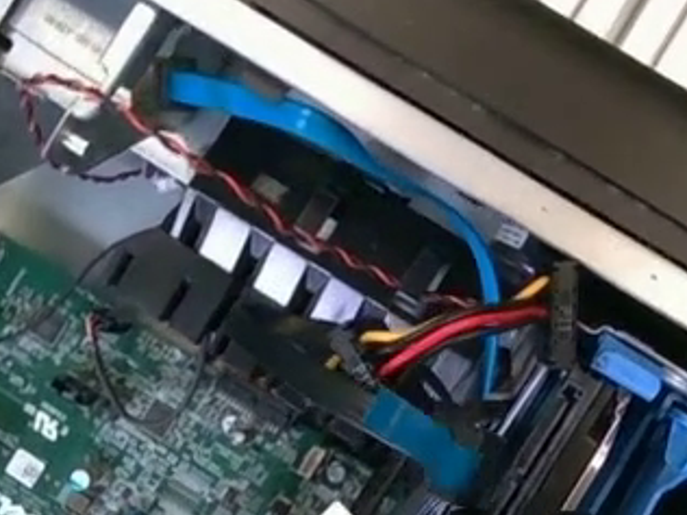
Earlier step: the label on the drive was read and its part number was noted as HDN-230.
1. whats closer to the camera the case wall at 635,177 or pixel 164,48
the case wall at 635,177
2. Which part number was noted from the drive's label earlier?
The part number noted was HDN-230.
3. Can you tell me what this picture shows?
It shows the inside of an open computer case, with a circuit board, black plastic parts and several colored cables.
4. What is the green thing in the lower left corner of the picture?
It is a green circuit board covered with small electronic components.
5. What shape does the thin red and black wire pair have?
It is twisted together like a long spiral.
